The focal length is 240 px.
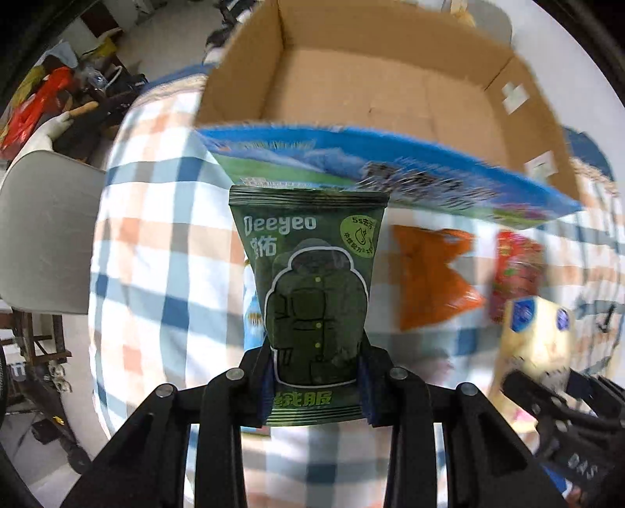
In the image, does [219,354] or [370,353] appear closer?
[370,353]

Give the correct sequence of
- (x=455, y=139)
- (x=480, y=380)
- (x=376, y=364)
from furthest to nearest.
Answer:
1. (x=455, y=139)
2. (x=480, y=380)
3. (x=376, y=364)

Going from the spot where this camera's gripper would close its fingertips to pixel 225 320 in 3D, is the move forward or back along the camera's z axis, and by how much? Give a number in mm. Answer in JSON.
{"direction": "forward", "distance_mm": 58}

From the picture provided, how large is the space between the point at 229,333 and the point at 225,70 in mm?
210

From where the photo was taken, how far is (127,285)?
0.637 feet

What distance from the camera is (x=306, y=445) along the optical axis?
170mm

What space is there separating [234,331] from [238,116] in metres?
0.183

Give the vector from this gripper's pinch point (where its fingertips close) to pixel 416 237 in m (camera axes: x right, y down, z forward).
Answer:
(0.091, -0.059, 0.069)

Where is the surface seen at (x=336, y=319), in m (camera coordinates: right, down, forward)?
(0.009, 0.023, 0.098)

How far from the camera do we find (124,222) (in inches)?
8.02

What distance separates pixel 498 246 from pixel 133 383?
42.2 cm

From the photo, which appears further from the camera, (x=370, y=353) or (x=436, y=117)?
(x=436, y=117)

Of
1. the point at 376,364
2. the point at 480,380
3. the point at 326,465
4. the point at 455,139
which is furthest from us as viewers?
the point at 455,139

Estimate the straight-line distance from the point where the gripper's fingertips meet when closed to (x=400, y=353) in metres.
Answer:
0.107

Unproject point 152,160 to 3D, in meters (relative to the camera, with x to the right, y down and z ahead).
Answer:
(-0.187, -0.121, 0.212)

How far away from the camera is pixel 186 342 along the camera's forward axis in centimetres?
18.5

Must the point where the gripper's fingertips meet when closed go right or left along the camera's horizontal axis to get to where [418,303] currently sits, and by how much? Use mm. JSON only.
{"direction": "right", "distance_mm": 91}

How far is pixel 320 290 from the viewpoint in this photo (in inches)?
3.86

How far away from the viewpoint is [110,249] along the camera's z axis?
20.5 centimetres

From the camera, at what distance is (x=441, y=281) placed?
0.639 ft

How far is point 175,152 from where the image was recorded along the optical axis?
0.697 ft

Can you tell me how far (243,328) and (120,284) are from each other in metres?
0.153

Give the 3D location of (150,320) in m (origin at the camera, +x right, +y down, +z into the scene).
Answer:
(-0.159, 0.054, 0.188)

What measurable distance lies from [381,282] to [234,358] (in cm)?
14.0

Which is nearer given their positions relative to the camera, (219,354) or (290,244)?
(290,244)

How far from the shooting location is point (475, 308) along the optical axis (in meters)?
0.195

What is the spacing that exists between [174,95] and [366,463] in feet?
1.599
